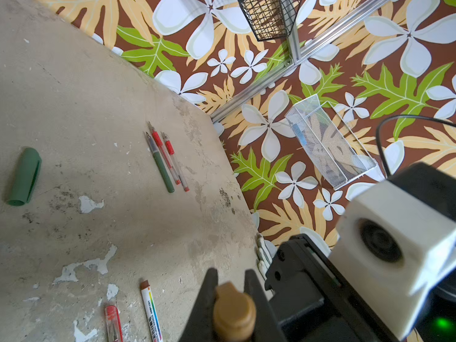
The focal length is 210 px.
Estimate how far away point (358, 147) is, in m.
0.666
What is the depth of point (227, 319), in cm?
6.1
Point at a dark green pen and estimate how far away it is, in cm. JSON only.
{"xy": [163, 171], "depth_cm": 39.4}
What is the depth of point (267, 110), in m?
0.821
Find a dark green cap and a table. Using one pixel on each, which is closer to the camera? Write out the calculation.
Dark green cap: at (23, 176), depth ≈ 19.8 cm
Table: at (80, 95), depth ≈ 31.3 cm
Comparison: 19.8 < 31.3
Answer: dark green cap
